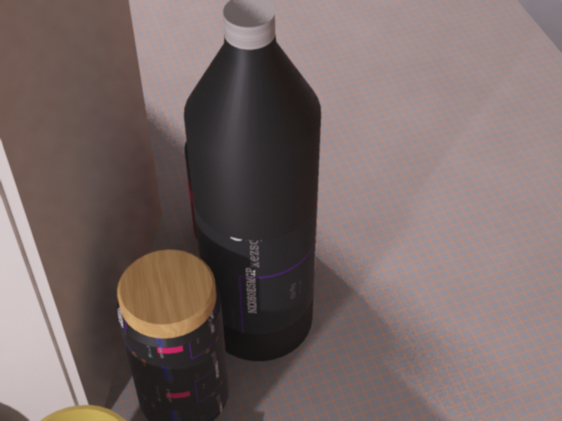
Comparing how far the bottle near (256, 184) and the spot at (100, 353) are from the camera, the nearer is the bottle near (256, 184).
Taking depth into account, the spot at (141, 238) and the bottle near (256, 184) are 22.4 centimetres apart.
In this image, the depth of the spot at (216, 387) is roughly 66.4 centimetres.
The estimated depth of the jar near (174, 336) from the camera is 59.2 centimetres.
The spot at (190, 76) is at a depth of 95.7 centimetres.
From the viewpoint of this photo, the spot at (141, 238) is 76.8 centimetres away.
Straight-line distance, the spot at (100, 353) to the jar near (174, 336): 11.2 centimetres.
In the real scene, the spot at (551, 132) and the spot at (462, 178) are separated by 11.4 centimetres, point to point.
